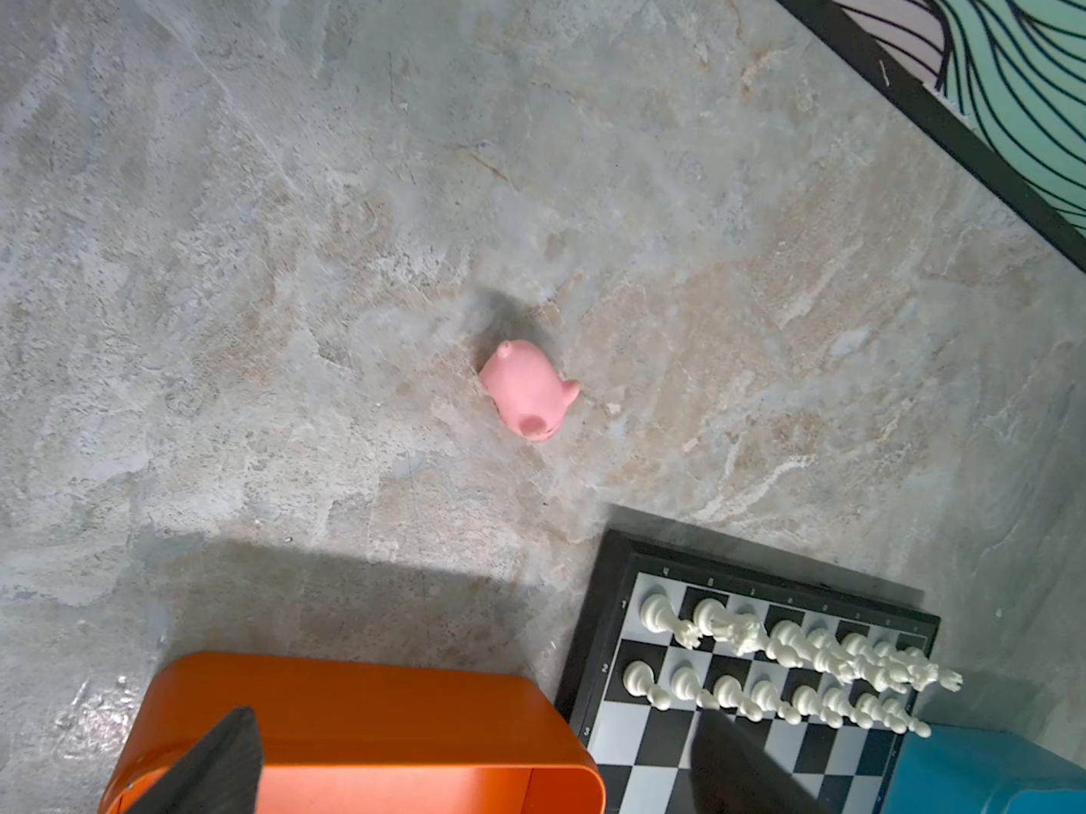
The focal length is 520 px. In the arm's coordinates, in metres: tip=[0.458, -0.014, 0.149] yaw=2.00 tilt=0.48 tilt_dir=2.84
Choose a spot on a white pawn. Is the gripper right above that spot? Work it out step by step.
White pawn: pixel (640, 683)
Going straight down, the gripper lands at: (363, 524)
Offset right in the image: about 0.133 m
Offset up in the image: about -0.083 m
Image right, in the arm's axes = (cos(yaw), sin(yaw)) = (cos(2.00), sin(2.00)) = (-0.416, 0.909)
Image up, in the arm's axes = (-sin(yaw), cos(yaw)) = (-0.909, -0.416)
Move = offset right * image right + offset up * image up = 0.133 * (-0.416, 0.909) + (-0.083) * (-0.909, -0.416) = (0.020, 0.155) m
Target = tip + move = (0.458, -0.014) + (0.020, 0.155) = (0.478, 0.141) m
Length of the move = sqrt(0.020^2 + 0.155^2) = 0.156 m
Lined up (within 0.02 m)? 0.156 >= 0.02, so no
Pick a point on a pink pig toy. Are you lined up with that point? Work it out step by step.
Pink pig toy: pixel (528, 390)
Going straight down, the gripper lands at: (363, 524)
Offset right in the image: about 0.066 m
Offset up in the image: about 0.055 m
Image right, in the arm's axes = (cos(yaw), sin(yaw)) = (cos(2.00), sin(2.00)) = (-0.416, 0.909)
Image up, in the arm's axes = (-sin(yaw), cos(yaw)) = (-0.909, -0.416)
Move = offset right * image right + offset up * image up = 0.066 * (-0.416, 0.909) + 0.055 * (-0.909, -0.416) = (-0.077, 0.037) m
Target = tip + move = (0.458, -0.014) + (-0.077, 0.037) = (0.381, 0.023) m
Length of the move = sqrt((-0.077)^2 + 0.037^2) = 0.085 m
Lined up (within 0.02 m)? 0.085 >= 0.02, so no
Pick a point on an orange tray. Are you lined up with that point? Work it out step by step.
Orange tray: pixel (502, 795)
Going straight down, the gripper lands at: (363, 524)
Offset right in the image: about 0.068 m
Offset up in the image: about -0.140 m
Image right, in the arm's axes = (cos(yaw), sin(yaw)) = (cos(2.00), sin(2.00)) = (-0.416, 0.909)
Image up, in the arm's axes = (-sin(yaw), cos(yaw)) = (-0.909, -0.416)
Move = offset right * image right + offset up * image up = 0.068 * (-0.416, 0.909) + (-0.140) * (-0.909, -0.416) = (0.099, 0.120) m
Target = tip + move = (0.458, -0.014) + (0.099, 0.120) = (0.557, 0.106) m
Length of the move = sqrt(0.099^2 + 0.120^2) = 0.156 m
Lined up (within 0.02 m)? 0.156 >= 0.02, so no
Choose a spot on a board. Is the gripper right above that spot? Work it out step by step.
Board: pixel (839, 763)
Going straight down, the gripper lands at: (363, 524)
Offset right in the image: about 0.303 m
Offset up in the image: about -0.176 m
Image right, in the arm's axes = (cos(yaw), sin(yaw)) = (cos(2.00), sin(2.00)) = (-0.416, 0.909)
Image up, in the arm's axes = (-sin(yaw), cos(yaw)) = (-0.909, -0.416)
Move = offset right * image right + offset up * image up = 0.303 * (-0.416, 0.909) + (-0.176) * (-0.909, -0.416) = (0.034, 0.349) m
Target = tip + move = (0.458, -0.014) + (0.034, 0.349) = (0.492, 0.335) m
Length of the move = sqrt(0.034^2 + 0.349^2) = 0.351 m
Lined up (within 0.02 m)? 0.351 >= 0.02, so no
